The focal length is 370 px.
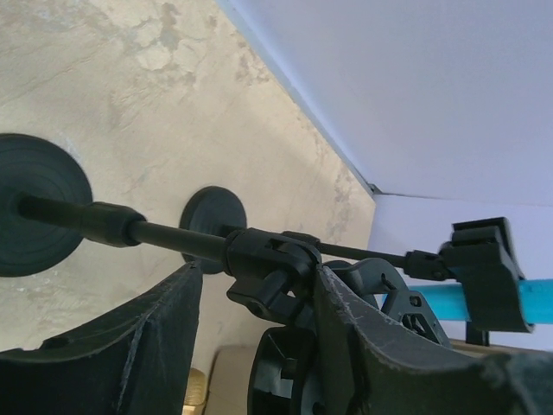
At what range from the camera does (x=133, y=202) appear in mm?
375

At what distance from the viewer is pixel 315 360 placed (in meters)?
0.144

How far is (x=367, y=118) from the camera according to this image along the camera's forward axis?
65.7 centimetres

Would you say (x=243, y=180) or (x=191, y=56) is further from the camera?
(x=243, y=180)

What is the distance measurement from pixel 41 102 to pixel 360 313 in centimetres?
31.4

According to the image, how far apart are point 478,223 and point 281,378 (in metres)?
0.221

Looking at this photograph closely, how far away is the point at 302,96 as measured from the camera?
0.630 m

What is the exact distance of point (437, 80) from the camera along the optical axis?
20.49 inches

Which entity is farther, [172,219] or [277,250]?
[172,219]

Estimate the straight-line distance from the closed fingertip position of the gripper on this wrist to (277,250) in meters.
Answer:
0.016

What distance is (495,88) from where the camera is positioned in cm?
50.4

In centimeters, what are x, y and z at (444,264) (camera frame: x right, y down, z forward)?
(14.1, 4.8, 31.0)

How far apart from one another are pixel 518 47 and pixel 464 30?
0.219 feet

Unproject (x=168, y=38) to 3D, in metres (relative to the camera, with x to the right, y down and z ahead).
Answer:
(-0.115, -0.180, 0.394)

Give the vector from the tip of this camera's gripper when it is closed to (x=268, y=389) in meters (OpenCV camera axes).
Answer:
(0.004, 0.048, 0.001)

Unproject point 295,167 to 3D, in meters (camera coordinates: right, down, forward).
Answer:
(0.031, -0.067, 0.626)

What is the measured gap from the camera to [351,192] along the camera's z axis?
2.732 feet

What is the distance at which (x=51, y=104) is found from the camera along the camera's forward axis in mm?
304

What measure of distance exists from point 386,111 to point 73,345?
24.80 inches

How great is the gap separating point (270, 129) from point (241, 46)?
0.122m

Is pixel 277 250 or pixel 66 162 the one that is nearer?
pixel 277 250

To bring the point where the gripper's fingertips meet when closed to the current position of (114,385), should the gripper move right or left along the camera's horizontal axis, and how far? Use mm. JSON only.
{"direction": "left", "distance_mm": 21}

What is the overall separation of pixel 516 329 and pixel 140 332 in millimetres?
310

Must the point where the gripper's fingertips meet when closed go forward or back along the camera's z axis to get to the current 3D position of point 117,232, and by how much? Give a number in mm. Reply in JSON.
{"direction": "forward", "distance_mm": 55}

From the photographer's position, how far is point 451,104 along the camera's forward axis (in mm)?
561

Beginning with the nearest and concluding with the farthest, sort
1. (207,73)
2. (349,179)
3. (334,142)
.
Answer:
(207,73), (334,142), (349,179)

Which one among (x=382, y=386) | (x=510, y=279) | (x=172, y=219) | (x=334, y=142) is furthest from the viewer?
(x=334, y=142)
